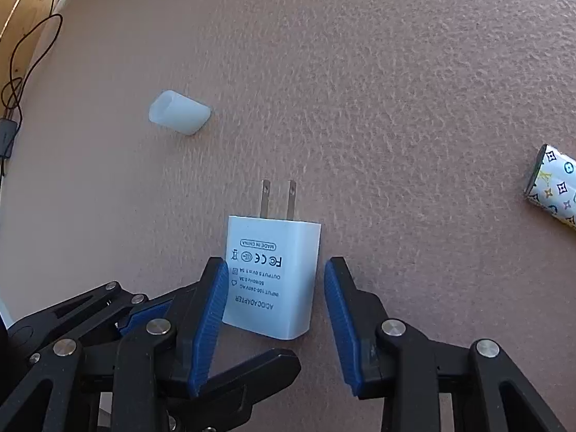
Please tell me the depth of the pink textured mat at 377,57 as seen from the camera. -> Its depth is about 13.3cm.
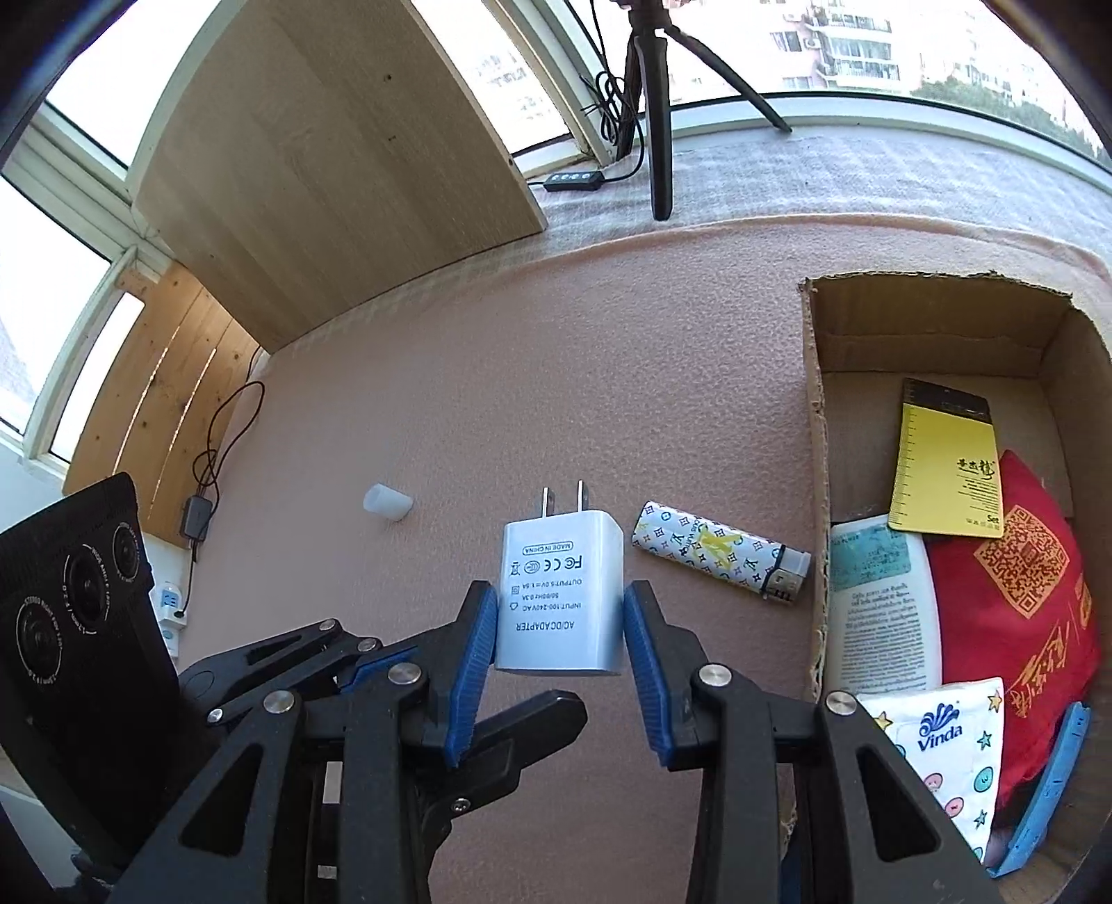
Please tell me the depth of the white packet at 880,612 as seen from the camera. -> Its depth is about 11.1cm.
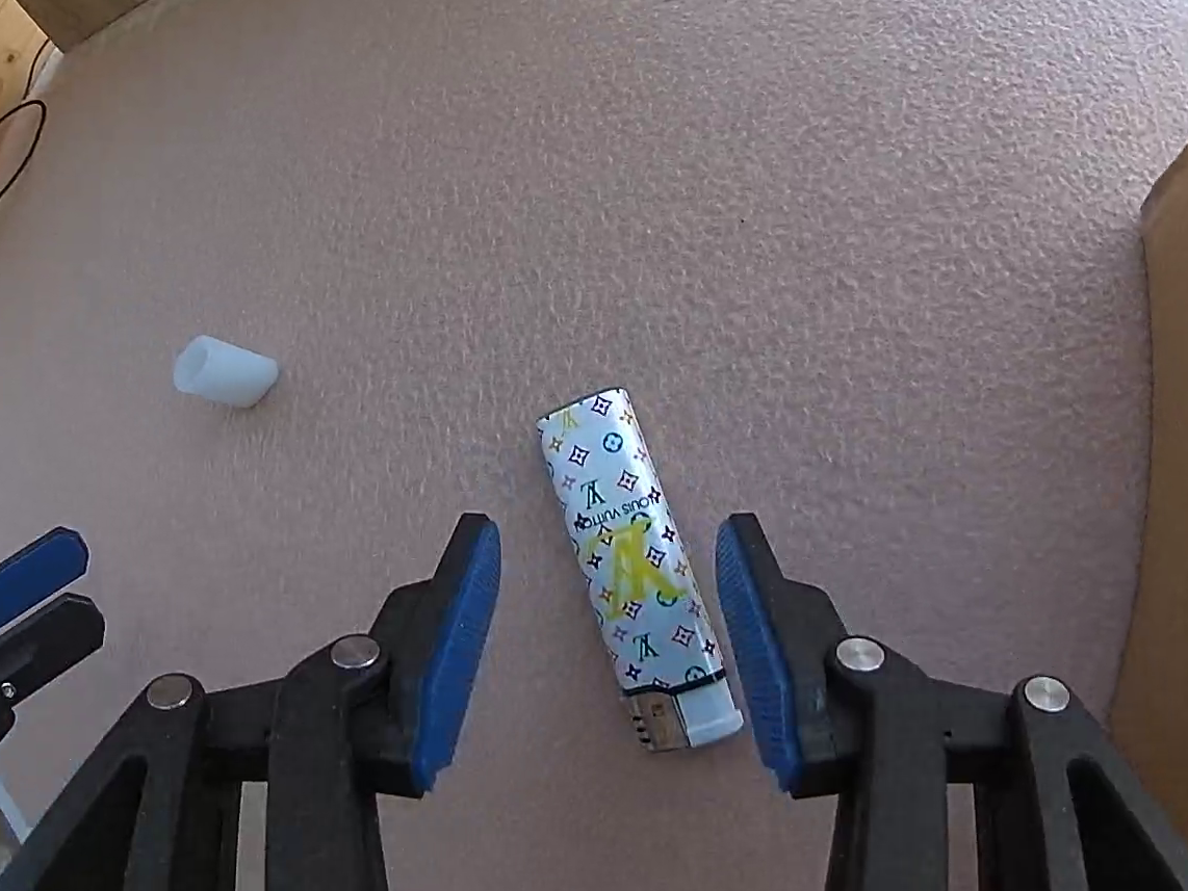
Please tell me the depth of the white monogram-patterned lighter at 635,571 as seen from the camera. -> Its depth is about 13.3cm.
